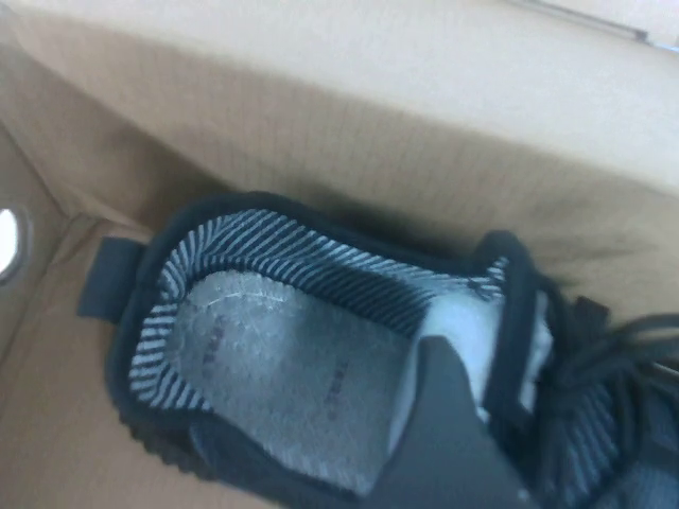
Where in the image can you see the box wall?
(317, 116)

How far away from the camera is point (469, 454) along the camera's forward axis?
84mm

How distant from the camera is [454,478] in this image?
80 mm

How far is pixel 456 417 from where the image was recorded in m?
0.09

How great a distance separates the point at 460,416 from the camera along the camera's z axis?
0.09 metres

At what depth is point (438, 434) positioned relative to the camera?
0.09m

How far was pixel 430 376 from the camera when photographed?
0.339ft

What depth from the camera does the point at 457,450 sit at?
8.5 centimetres

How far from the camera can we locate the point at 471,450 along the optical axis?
3.36 inches
